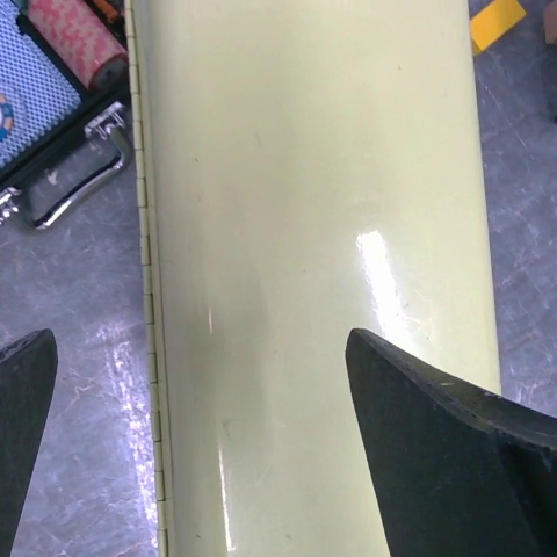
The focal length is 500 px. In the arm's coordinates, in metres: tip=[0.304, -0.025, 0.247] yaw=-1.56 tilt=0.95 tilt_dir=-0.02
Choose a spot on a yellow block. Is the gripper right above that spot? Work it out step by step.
Yellow block: at (487, 28)
Spot straight below the gripper: (197, 337)
Offset right in the image ~ 0.239 m
Offset up in the image ~ 0.236 m
Image right, in the arm's axes = (cos(yaw), sin(yaw)) = (cos(-1.56), sin(-1.56)) = (0.011, -1.000)
Image up, in the arm's axes = (-sin(yaw), cos(yaw)) = (1.000, 0.011)
Move = offset right * image right + offset up * image up = 0.239 * (0.011, -1.000) + 0.236 * (1.000, 0.011) = (0.239, -0.236) m
New position = tip + move = (0.304, -0.025) + (0.239, -0.236) = (0.543, -0.261) m
Length of the move = sqrt(0.239**2 + (-0.236)**2) = 0.336 m
Lined up (within 0.02 m)? 0.336 >= 0.02, so no
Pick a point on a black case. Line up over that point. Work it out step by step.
Black case: at (95, 122)
Spot straight below the gripper: (197, 337)
Offset right in the image ~ -0.066 m
Offset up in the image ~ 0.144 m
Image right, in the arm's axes = (cos(yaw), sin(yaw)) = (cos(-1.56), sin(-1.56)) = (0.011, -1.000)
Image up, in the arm's axes = (-sin(yaw), cos(yaw)) = (1.000, 0.011)
Move = offset right * image right + offset up * image up = -0.066 * (0.011, -1.000) + 0.144 * (1.000, 0.011) = (0.143, 0.068) m
New position = tip + move = (0.304, -0.025) + (0.143, 0.068) = (0.447, 0.043) m
Length of the move = sqrt(0.143**2 + 0.068**2) = 0.158 m
Lined up already (within 0.02 m)? 0.158 >= 0.02, so no
